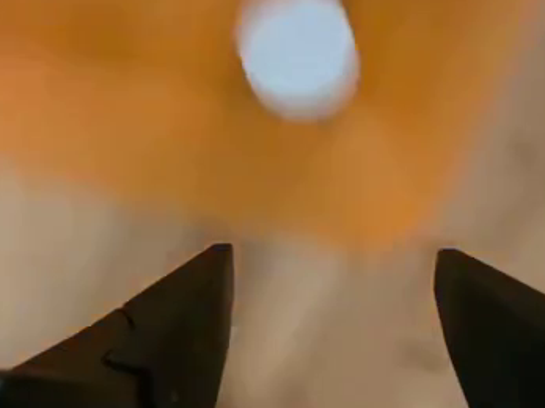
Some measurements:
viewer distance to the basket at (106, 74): 0.19m
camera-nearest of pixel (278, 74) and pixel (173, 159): pixel (278, 74)
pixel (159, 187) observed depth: 0.21m
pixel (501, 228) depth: 0.21m
